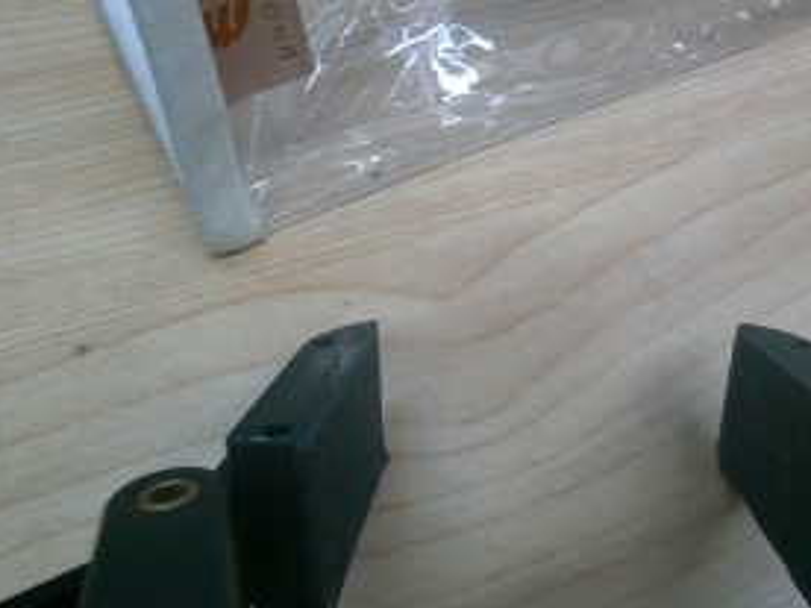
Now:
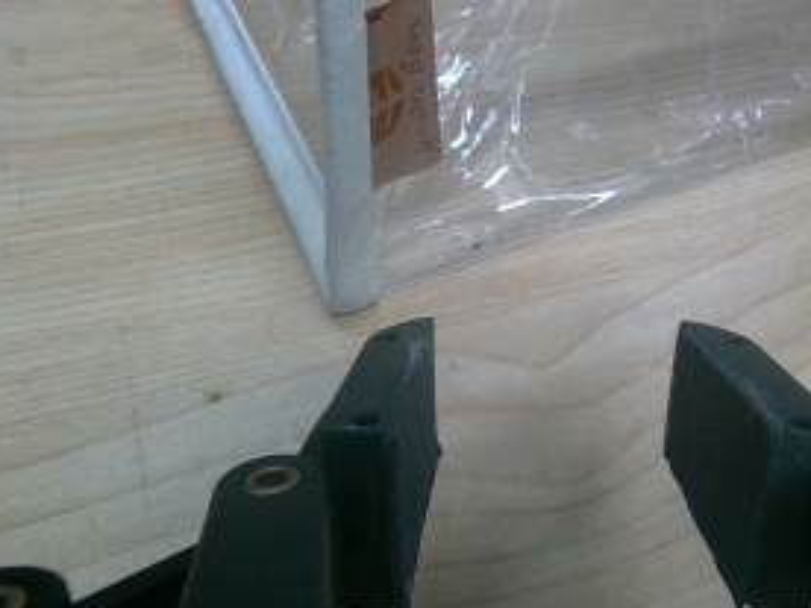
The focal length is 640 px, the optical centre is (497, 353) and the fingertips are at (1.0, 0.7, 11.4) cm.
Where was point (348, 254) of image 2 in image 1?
[210, 179]
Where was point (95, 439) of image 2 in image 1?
out of view
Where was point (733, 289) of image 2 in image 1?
[663, 204]
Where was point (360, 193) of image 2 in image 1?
[207, 105]
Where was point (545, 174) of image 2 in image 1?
[447, 97]
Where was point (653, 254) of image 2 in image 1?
[573, 171]
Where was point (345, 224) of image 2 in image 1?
[195, 142]
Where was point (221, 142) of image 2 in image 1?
[103, 83]
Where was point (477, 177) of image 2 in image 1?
[370, 98]
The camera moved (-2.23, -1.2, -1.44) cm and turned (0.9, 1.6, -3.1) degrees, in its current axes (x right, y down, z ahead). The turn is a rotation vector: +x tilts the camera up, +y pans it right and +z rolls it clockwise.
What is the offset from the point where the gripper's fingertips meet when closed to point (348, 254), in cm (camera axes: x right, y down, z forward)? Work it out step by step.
In image 1: (210, 179)
Lens distortion: small
Without the rotation = (210, 179) rotated by (-0.9, -1.6, 3.1) degrees = (199, 172)
Parallax in x = 199 - 348 = -149 px
Pixels from centre = 199 - 497 = -298 px
Depth = (focal length × move right - pixels from centre × move ahead) / parallax = (640 × (-2.23) - (-298) × (-1.44)) / (-149) = (-1427.2 - 429.12) / (-149) = -1856.32 / (-149) = 12.5 cm
Right of the camera = (x - centre x) × depth / focal length = (348 - 497) × 12.5 / 640 = -2.9 cm
Down from the camera = (y - centre y) × depth / focal length = (254 - 353) × 12.5 / 640 = -1.9 cm
Offset = (right, down, depth) - fingertips = (-2.9, -1.9, 12.5) - (1.0, 0.7, 11.4) = (-3.9, -2.6, 1.1) cm
Is that point where the fingertips would close? no
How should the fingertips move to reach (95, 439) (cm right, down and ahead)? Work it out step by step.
In image 1: out of view, so can't triangulate
Depth ≈ 12.5 cm
Right of the camera = (x - centre x) × depth / focal length = (95 - 497) × 12.5 / 640 = -7.9 cm
Down from the camera = (y - centre y) × depth / focal length = (439 - 353) × 12.5 / 640 = 1.7 cm
Offset = (right, down, depth) - fingertips = (-7.9, 1.7, 12.5) - (1.0, 0.7, 11.4) = (-8.9, 1.0, 1.1) cm
Is that point where the fingertips would close? no
